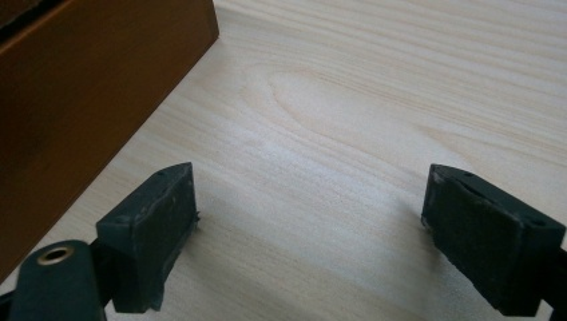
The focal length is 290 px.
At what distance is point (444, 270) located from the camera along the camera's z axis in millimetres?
92

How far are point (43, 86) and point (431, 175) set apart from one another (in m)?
0.113

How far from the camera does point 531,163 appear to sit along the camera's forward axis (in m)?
0.110

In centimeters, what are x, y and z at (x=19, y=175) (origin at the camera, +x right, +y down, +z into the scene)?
(-7.7, 0.5, 8.5)

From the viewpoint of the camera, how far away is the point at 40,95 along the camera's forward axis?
8.1 centimetres

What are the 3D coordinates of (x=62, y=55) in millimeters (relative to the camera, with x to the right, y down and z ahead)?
(-64, -30, 83)

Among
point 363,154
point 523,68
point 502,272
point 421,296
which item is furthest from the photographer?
point 523,68

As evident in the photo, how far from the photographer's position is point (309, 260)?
0.311 feet

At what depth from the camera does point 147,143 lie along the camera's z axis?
11.8 centimetres

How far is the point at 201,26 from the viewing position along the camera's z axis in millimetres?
133

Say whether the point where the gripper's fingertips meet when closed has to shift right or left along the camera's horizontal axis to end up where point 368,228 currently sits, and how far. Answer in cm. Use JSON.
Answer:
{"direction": "right", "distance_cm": 2.0}

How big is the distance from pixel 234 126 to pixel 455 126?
3.60 inches

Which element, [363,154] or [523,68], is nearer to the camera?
[363,154]

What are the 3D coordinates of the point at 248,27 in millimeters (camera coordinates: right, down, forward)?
(-18, -70, 153)

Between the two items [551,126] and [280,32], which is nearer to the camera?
[551,126]

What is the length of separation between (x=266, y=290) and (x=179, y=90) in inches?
3.67

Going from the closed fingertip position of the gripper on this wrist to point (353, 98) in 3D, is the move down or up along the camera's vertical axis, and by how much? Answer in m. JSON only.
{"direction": "up", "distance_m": 0.034}

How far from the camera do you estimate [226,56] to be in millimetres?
142

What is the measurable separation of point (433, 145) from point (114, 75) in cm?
12.2

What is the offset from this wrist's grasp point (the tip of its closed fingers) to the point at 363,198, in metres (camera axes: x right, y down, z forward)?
(0.020, 0.007, -0.007)

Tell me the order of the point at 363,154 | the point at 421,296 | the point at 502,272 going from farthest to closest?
the point at 363,154 → the point at 421,296 → the point at 502,272

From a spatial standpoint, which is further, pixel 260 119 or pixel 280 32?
pixel 280 32

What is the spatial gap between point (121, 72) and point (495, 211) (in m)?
0.119

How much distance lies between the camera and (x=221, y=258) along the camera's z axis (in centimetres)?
9.6

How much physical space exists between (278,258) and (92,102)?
81 millimetres

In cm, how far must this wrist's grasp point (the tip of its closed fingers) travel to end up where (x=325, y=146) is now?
1.5

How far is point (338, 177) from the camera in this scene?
4.31 inches
